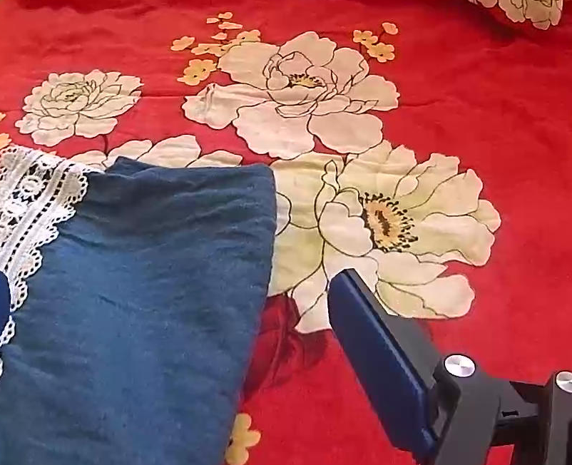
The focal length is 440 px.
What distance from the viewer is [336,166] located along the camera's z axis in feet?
0.929

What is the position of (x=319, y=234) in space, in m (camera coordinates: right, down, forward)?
(0.019, 0.002, 0.248)

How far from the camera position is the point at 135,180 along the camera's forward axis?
0.236 metres

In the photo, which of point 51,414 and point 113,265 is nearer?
point 51,414

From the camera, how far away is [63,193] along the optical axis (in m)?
0.227

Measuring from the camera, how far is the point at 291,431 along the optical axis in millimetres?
174

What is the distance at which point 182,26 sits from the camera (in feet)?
1.356

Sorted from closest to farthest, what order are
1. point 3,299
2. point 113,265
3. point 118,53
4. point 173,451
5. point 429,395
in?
1. point 429,395
2. point 3,299
3. point 173,451
4. point 113,265
5. point 118,53

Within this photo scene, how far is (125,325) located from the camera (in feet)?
0.642

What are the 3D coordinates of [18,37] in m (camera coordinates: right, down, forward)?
(-0.307, -0.226, 0.405)

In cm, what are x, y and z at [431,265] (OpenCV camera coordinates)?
(8.3, 2.1, 23.7)

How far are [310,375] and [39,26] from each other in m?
0.487

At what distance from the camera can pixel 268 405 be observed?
0.182 metres

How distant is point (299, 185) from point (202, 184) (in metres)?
0.065

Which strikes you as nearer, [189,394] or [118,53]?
[189,394]

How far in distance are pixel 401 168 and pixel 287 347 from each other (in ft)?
0.476

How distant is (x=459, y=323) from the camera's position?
212 mm

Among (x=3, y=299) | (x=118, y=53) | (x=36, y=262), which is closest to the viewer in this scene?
(x=3, y=299)

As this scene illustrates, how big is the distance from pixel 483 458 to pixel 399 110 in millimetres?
299

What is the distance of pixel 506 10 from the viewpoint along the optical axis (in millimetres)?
362

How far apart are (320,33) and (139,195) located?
251mm

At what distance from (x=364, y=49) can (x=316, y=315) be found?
0.879 feet

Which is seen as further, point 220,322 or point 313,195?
point 313,195
